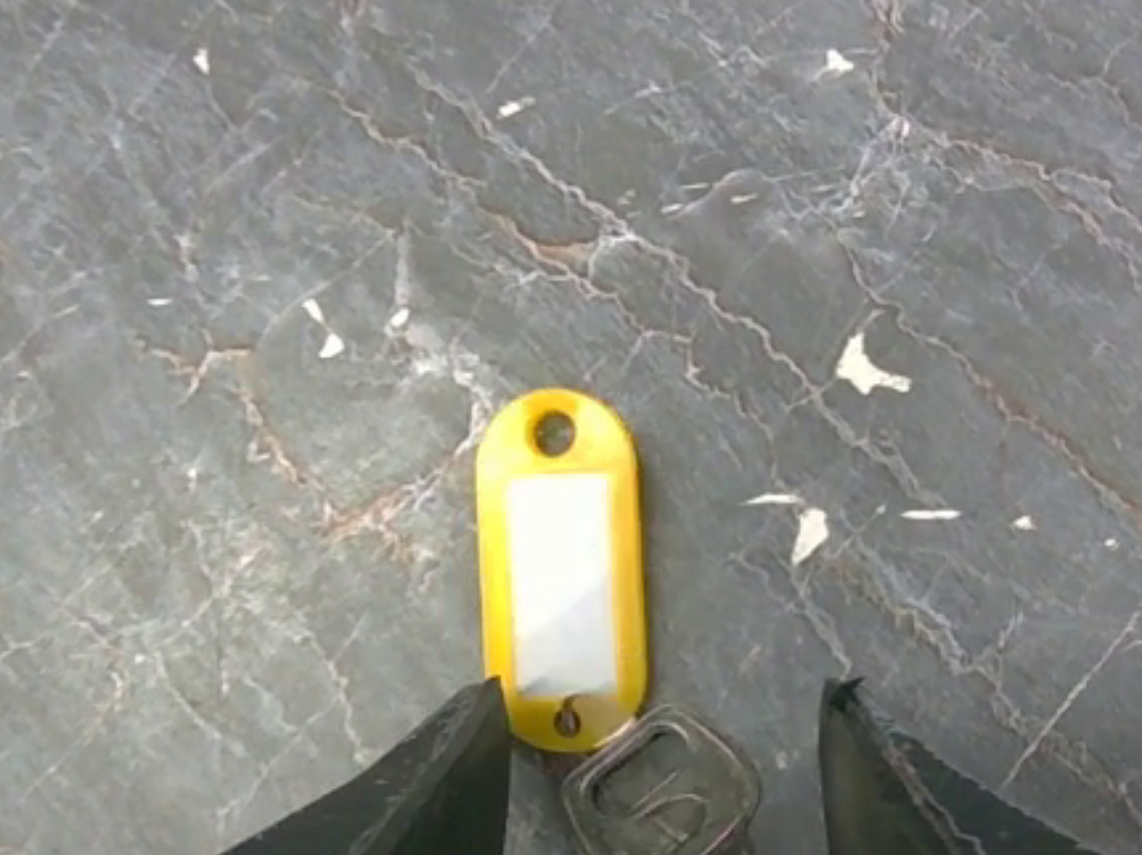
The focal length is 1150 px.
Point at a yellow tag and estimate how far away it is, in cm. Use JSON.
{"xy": [560, 483], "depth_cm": 15.4}
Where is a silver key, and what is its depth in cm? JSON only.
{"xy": [661, 837], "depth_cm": 15.4}
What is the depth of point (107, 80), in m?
0.165
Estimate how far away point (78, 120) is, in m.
0.164
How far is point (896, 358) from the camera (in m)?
0.163
